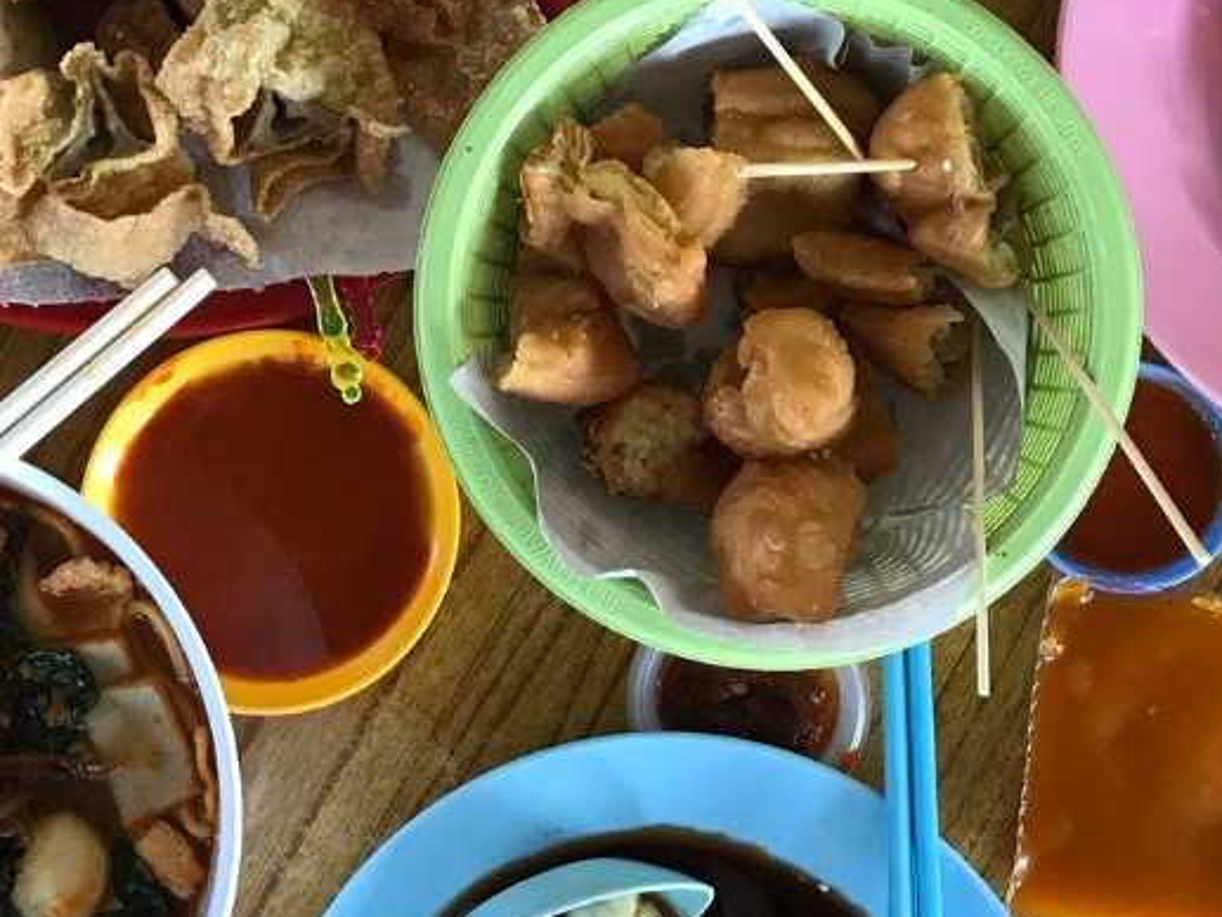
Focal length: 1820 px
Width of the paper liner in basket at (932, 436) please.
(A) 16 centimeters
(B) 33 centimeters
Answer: (A) 16 centimeters
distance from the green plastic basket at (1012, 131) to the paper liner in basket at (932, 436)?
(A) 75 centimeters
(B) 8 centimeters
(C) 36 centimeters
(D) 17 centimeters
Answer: (B) 8 centimeters
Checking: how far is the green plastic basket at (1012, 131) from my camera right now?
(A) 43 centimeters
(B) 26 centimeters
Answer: (A) 43 centimeters
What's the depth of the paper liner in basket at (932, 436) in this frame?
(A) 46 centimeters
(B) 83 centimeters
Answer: (A) 46 centimeters
